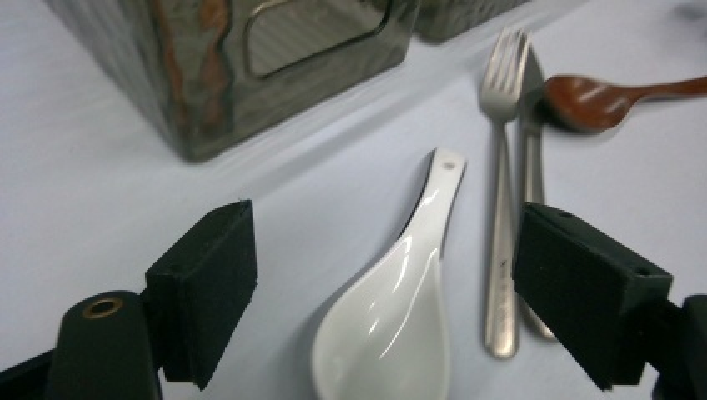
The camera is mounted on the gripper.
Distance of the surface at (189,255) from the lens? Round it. 3 inches
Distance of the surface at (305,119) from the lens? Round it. 7 inches
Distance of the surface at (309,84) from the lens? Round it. 7 inches
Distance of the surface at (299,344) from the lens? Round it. 5 inches
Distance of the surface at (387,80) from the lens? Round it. 9 inches
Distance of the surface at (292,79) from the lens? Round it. 7 inches
